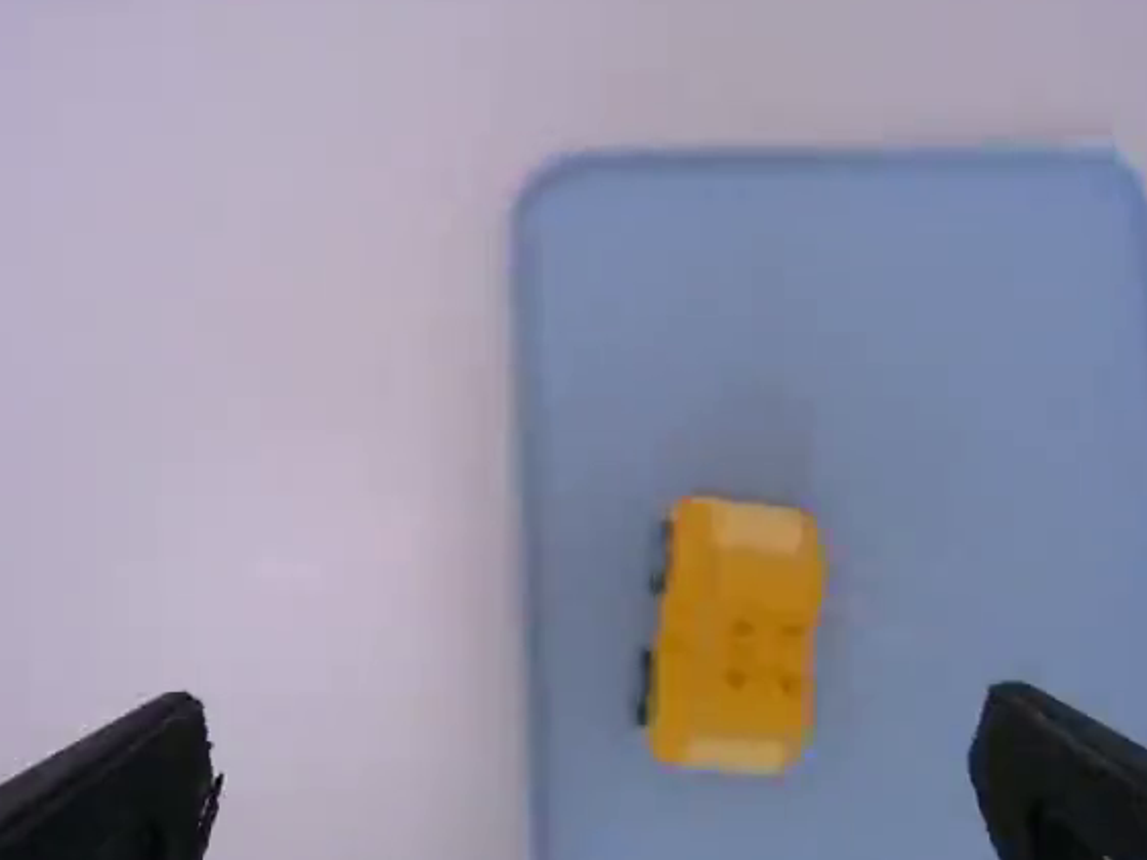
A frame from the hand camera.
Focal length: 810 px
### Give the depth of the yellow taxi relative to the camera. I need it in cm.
Estimated at 26.4 cm.

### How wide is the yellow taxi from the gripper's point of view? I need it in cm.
Approximately 5.6 cm.

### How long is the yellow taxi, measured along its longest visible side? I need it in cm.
around 9.3 cm

